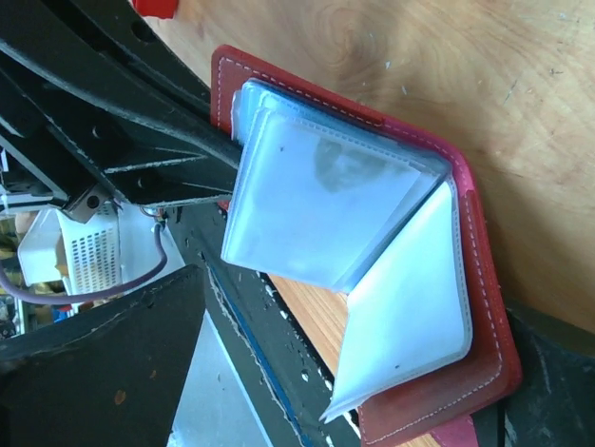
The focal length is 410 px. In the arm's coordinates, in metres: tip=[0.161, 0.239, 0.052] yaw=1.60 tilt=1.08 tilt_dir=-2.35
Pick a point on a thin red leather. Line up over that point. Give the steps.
Thin red leather: pixel (448, 394)
Where the gripper would land: (345, 270)
Offset right in the picture ~ 0.057 m
Offset up in the picture ~ -0.019 m
Picture right, in the arm's axes = (cos(yaw), sin(yaw)) = (cos(1.60), sin(1.60)) = (-0.029, 1.000)
Picture up, in the arm's axes = (-sin(yaw), cos(yaw)) = (-1.000, -0.029)
Move = offset right * picture right + offset up * picture up = 0.057 * (-0.029, 1.000) + (-0.019) * (-1.000, -0.029) = (0.017, 0.058) m
New position = tip + move = (0.161, 0.239) + (0.017, 0.058) = (0.178, 0.297) m
Length of the move = sqrt(0.017**2 + 0.058**2) = 0.060 m
Lined up before moving (within 0.02 m)? 0.060 >= 0.02, so no
